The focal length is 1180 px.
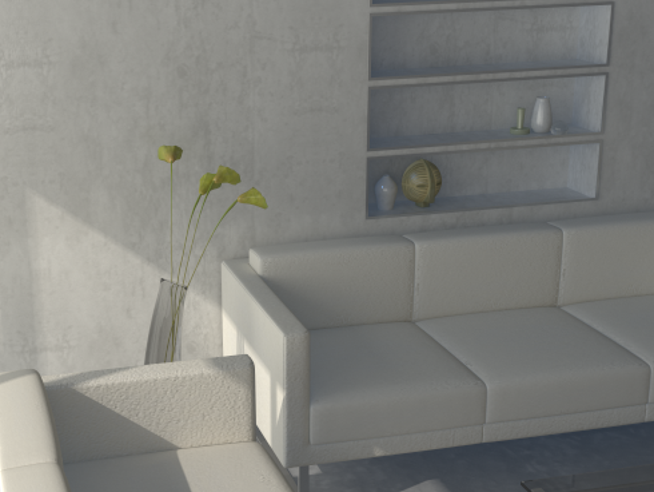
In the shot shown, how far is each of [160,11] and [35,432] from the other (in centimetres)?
176

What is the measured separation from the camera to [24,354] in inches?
161

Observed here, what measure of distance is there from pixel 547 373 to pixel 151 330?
1261 mm

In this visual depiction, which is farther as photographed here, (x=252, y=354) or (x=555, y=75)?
(x=555, y=75)

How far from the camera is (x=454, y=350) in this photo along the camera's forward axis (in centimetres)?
399

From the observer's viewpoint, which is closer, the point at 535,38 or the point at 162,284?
the point at 162,284

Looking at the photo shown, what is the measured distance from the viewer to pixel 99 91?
3941mm

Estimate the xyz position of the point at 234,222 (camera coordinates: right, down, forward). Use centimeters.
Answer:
(-33, -8, 421)

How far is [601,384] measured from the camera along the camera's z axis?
3.85m

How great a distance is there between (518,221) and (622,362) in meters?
0.85

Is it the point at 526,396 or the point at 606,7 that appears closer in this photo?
the point at 526,396

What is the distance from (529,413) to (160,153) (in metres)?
1.45

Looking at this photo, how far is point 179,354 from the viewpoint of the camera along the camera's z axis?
3.78m

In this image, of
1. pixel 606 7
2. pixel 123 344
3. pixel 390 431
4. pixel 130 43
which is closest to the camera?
pixel 390 431

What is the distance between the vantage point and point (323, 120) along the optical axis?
4.22 meters

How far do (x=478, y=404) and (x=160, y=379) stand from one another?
1085mm

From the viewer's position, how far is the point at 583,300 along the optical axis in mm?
4480

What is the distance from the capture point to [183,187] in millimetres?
4121

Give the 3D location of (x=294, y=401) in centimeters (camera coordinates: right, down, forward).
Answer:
(-10, 47, 354)

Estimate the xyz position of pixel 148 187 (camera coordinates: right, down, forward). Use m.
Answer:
(-0.62, -0.20, 4.08)

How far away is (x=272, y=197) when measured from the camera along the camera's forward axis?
13.9 feet

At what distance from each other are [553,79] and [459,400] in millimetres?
1559

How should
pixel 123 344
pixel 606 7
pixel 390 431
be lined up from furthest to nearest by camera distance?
pixel 606 7 → pixel 123 344 → pixel 390 431
